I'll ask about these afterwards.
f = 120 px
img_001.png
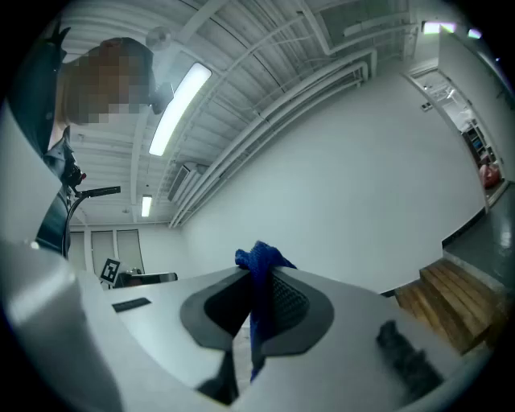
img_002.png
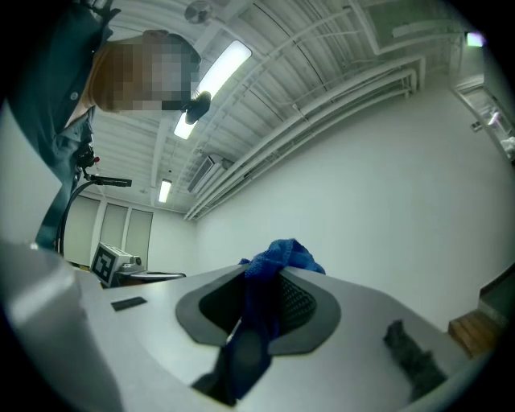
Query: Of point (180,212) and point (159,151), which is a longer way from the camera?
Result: point (180,212)
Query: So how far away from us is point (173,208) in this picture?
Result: 3.90 meters
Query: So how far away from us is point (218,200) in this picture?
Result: 3.16 meters
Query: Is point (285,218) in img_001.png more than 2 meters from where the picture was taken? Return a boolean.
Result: false
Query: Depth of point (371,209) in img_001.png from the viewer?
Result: 1.03 meters
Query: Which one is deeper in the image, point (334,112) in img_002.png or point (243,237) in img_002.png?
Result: point (243,237) in img_002.png
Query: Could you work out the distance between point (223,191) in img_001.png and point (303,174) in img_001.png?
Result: 1.70 meters
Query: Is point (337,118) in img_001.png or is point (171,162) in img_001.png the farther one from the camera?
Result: point (171,162) in img_001.png
